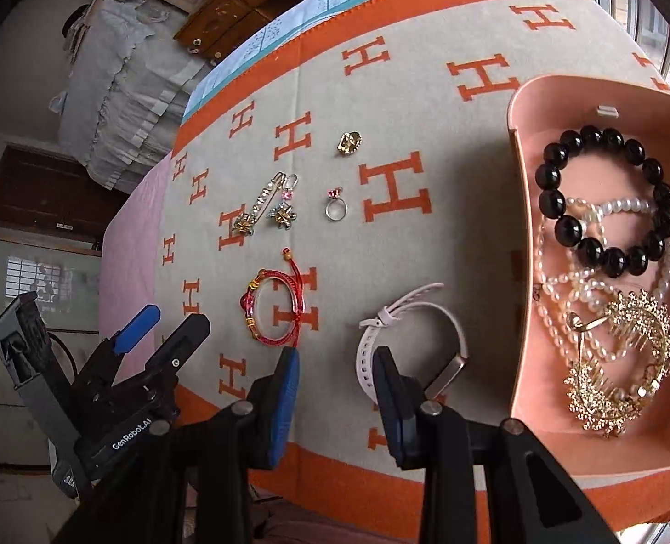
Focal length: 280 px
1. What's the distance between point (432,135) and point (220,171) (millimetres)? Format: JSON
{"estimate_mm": 252}
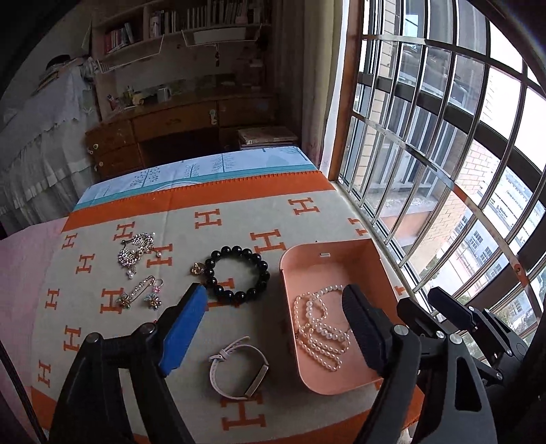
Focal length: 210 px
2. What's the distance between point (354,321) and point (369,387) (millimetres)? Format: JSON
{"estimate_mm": 172}
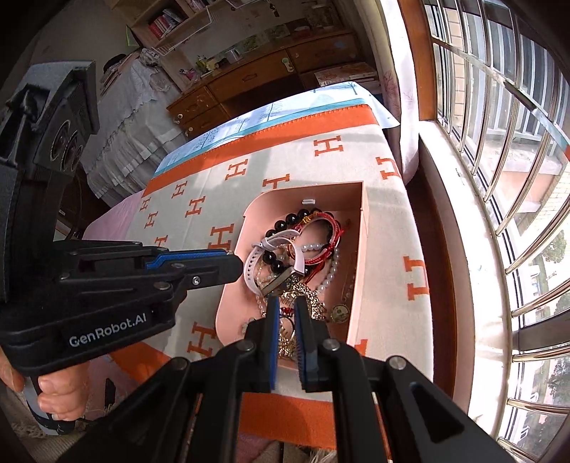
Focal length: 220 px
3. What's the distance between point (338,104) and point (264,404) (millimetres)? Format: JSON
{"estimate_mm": 512}
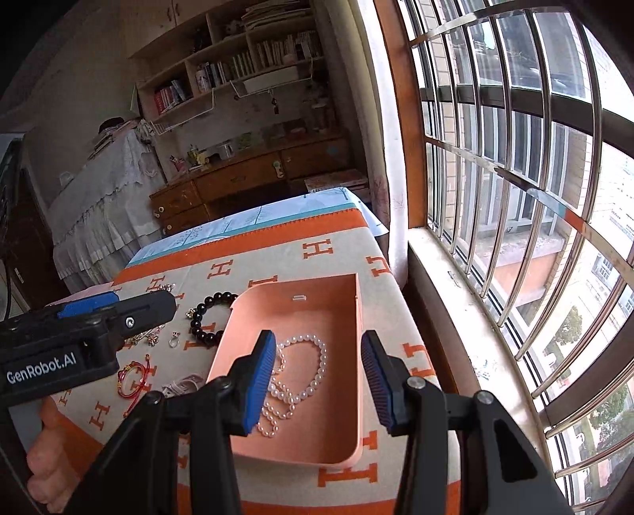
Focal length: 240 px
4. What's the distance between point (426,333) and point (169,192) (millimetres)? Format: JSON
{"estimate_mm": 1499}
